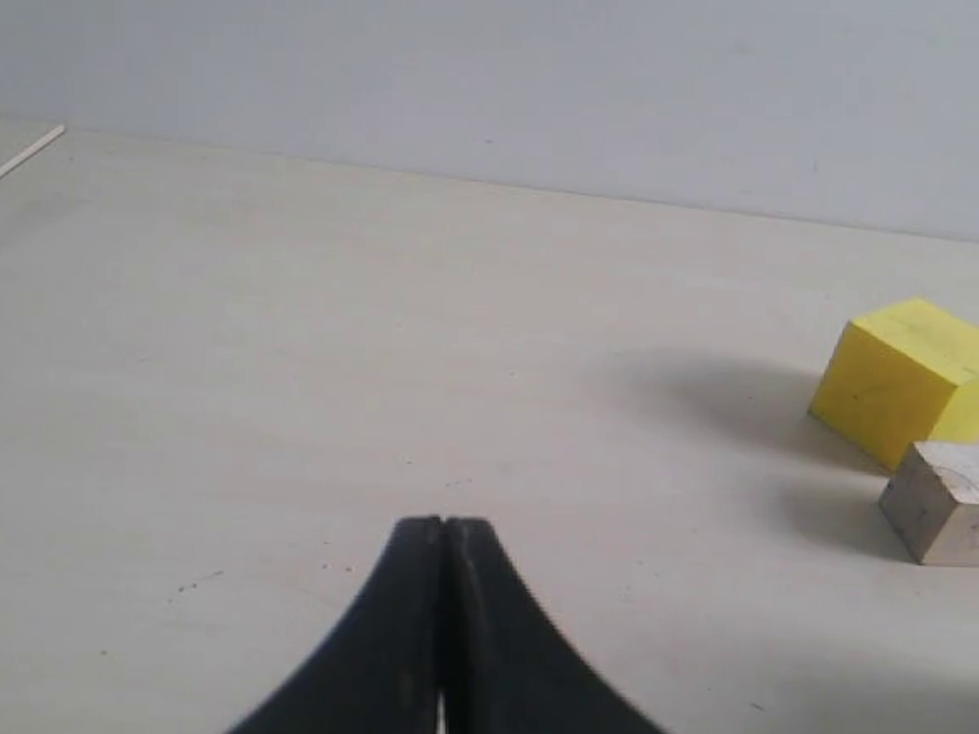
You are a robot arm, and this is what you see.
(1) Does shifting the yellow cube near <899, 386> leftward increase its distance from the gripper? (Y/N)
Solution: N.
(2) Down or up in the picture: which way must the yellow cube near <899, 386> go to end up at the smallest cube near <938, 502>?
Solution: Down.
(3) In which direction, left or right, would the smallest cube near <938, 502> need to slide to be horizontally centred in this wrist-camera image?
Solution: Left.
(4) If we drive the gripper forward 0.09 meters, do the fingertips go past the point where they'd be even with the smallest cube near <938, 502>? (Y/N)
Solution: N.
